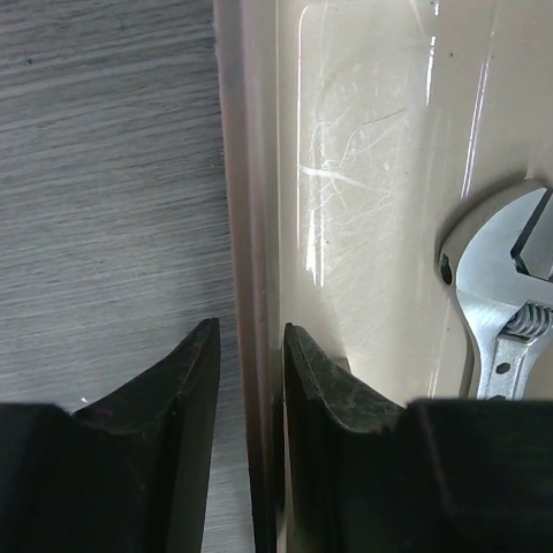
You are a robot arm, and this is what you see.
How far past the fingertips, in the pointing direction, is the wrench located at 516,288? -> Approximately 23 millimetres.
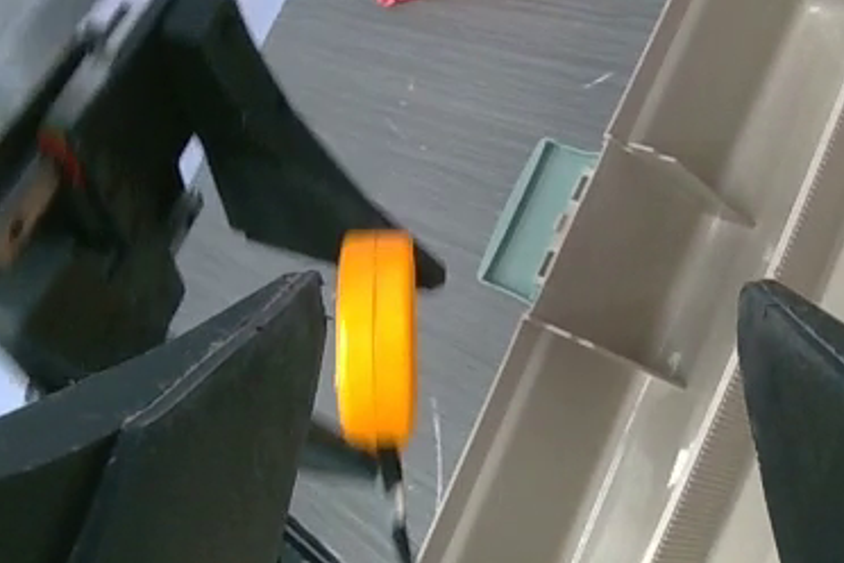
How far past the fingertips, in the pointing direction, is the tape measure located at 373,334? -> Approximately 40 millimetres.
